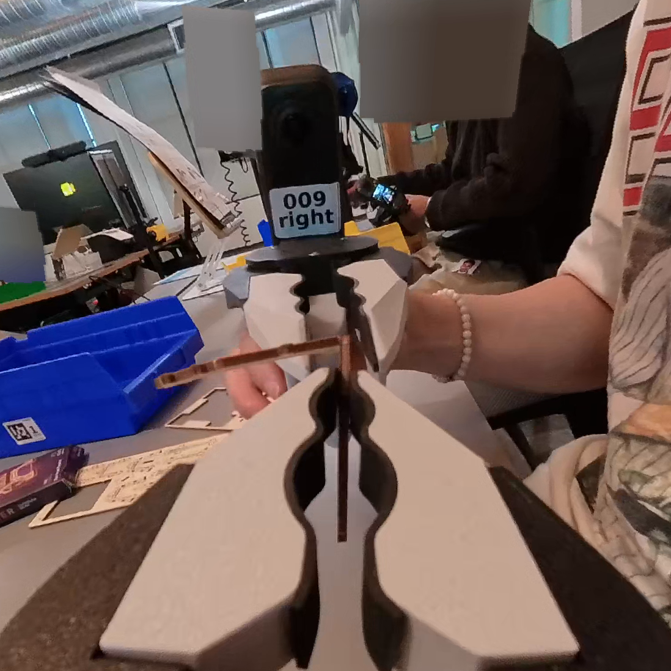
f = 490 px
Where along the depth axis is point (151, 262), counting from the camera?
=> Around 4.416 meters
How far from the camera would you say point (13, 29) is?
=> Around 5.460 meters
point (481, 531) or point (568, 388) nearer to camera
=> Point (481, 531)
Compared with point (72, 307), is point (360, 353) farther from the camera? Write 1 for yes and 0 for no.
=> 0
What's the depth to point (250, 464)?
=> Around 0.094 meters
